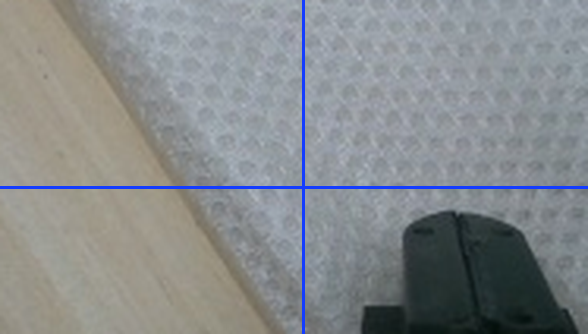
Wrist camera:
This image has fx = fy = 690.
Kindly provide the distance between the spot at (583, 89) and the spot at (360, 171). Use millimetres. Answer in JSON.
{"result_mm": 38}

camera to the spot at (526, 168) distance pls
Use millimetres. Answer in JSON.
{"result_mm": 104}

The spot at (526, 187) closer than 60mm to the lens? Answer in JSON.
{"result": false}

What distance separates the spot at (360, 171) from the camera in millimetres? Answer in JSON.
{"result_mm": 106}

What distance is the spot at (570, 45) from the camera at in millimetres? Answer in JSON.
{"result_mm": 108}

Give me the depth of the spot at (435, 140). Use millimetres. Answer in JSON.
{"result_mm": 106}

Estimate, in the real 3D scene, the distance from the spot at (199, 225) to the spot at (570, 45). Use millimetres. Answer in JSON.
{"result_mm": 68}

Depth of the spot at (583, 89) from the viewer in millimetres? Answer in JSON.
{"result_mm": 105}

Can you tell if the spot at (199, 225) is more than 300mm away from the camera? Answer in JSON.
{"result": false}

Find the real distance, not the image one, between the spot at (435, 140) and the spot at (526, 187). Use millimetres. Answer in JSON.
{"result_mm": 16}

